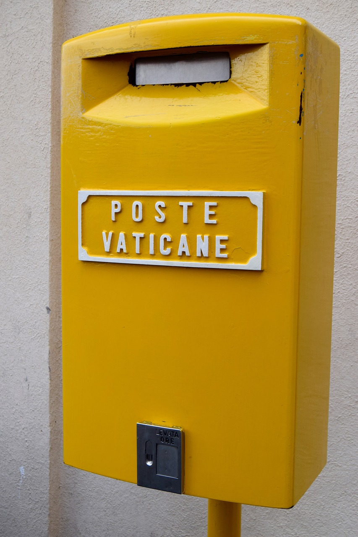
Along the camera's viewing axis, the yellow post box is 1.22 m out.
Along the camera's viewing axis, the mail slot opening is 1.24 m out.
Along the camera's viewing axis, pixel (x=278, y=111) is 1.16 m out.
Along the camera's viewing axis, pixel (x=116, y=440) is 1.31 m out.
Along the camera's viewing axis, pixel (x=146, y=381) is 1.28 m out.
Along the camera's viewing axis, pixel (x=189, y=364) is 1.24 m out.
